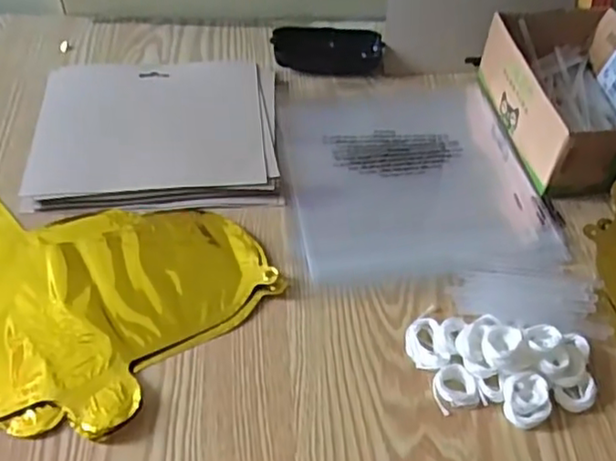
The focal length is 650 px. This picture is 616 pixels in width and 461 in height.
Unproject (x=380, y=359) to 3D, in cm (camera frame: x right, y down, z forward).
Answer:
(4.9, 8.8, 43.9)

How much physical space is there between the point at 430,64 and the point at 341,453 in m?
0.44

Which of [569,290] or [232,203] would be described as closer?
[569,290]

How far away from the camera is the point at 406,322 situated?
1.504ft

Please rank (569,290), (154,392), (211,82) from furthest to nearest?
1. (211,82)
2. (569,290)
3. (154,392)

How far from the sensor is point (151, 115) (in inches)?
24.14

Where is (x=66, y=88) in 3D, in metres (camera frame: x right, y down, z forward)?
(-0.226, -0.133, 0.614)

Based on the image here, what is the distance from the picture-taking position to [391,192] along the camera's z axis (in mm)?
553

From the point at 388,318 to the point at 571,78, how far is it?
13.27 inches

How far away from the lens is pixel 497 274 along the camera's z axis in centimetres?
48.7

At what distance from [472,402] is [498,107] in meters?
0.32

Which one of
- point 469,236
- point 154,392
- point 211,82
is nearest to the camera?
point 154,392

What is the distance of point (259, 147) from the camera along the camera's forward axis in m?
0.58

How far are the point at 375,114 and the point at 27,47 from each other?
0.37 m

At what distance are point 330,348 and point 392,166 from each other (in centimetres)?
20.0

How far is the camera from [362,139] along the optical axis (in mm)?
597

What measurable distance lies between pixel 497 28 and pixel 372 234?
0.25 m

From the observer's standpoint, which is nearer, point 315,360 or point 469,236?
point 315,360

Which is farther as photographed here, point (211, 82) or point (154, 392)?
point (211, 82)

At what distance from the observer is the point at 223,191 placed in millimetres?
544

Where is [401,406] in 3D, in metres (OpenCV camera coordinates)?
(0.061, 0.114, 0.416)

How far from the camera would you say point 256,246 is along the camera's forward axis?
50.0 centimetres

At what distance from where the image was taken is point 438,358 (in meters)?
0.43
